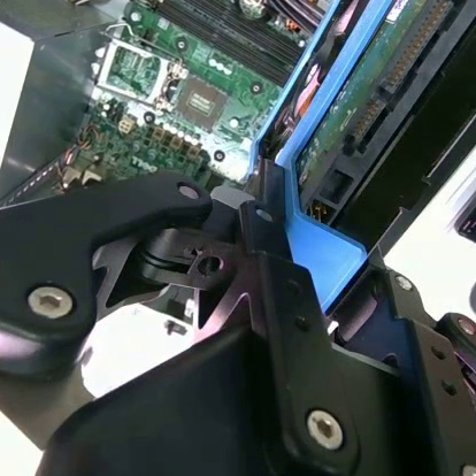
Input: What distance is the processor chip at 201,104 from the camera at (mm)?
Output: 421 millimeters
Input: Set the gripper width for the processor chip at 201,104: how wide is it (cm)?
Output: 4 centimeters
